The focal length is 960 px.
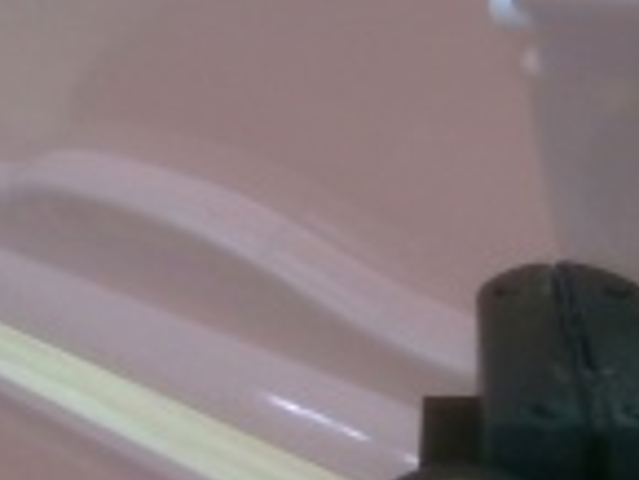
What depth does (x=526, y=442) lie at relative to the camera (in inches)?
2.93

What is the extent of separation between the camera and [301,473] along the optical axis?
13.39 inches

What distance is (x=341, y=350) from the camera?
178 millimetres

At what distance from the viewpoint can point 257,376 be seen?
0.610 feet

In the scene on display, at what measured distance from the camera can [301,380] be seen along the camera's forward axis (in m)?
0.182
